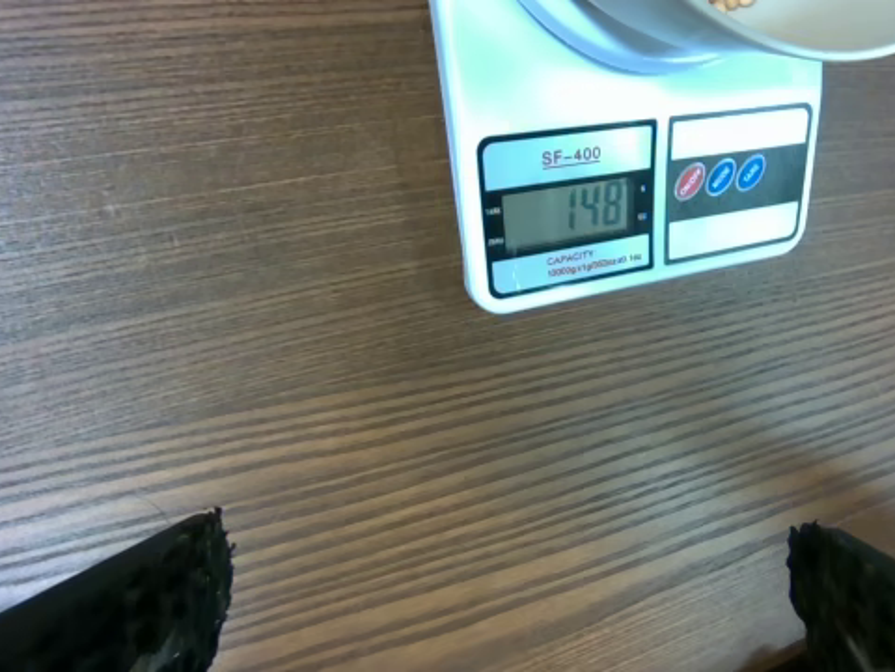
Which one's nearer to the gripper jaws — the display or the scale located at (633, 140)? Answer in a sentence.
Checking the display against the scale, the one nearer my gripper is the display.

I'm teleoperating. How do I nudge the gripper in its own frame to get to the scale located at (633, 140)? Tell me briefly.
Go 3.8 cm right, 4.0 cm up and 15.2 cm forward.

